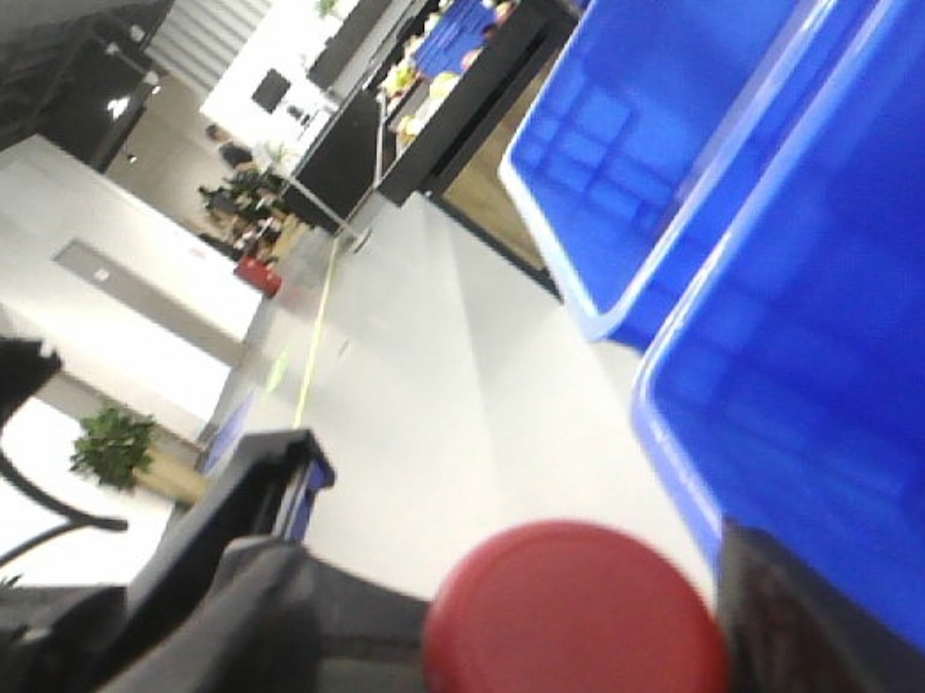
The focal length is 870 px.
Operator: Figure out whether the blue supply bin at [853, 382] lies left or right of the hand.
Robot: Right.
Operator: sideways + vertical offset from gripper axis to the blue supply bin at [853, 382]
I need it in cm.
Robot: Right 15 cm / down 7 cm.
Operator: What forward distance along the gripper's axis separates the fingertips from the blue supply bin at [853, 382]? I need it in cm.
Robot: 25 cm.
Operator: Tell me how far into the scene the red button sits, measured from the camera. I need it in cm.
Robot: 10 cm.
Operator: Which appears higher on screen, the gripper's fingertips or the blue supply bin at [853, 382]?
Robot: The blue supply bin at [853, 382].
